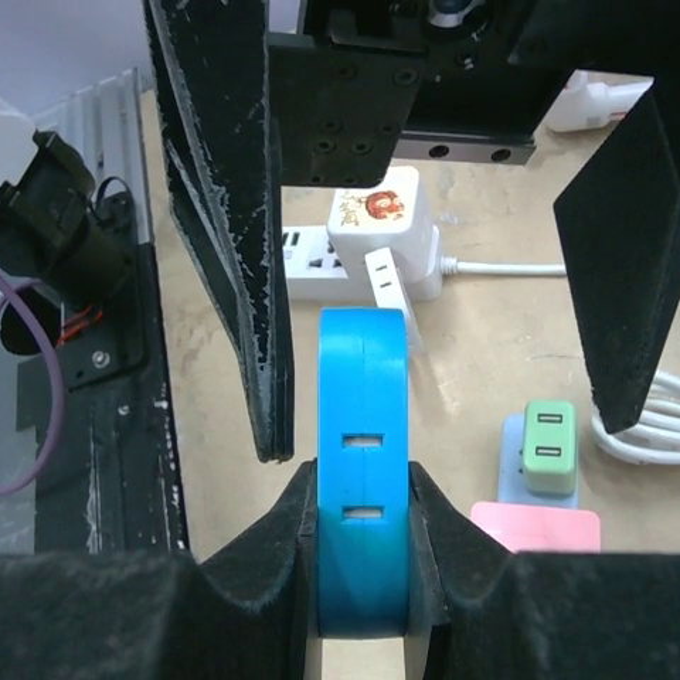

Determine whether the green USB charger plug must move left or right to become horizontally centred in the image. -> left
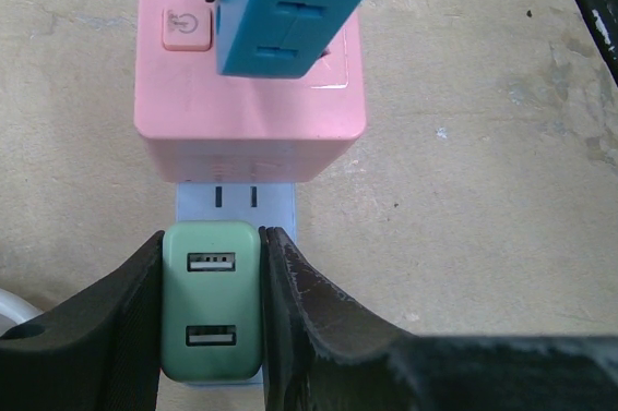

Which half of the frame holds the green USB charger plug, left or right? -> left
